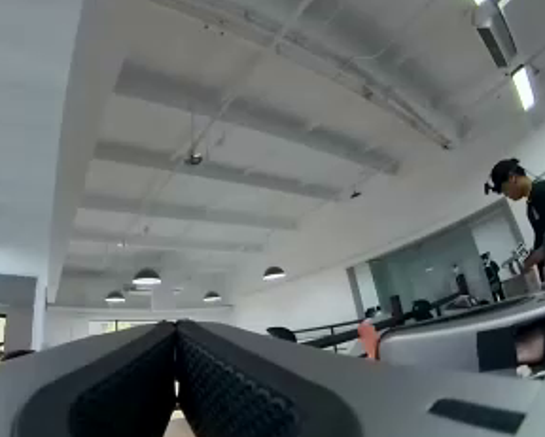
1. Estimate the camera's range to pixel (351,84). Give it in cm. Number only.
326.1
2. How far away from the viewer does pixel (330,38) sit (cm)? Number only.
268.9
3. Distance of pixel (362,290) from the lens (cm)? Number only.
765.2
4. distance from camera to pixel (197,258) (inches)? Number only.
298.6
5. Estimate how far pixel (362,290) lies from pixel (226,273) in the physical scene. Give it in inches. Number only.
149.1
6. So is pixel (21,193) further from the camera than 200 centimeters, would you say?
Yes
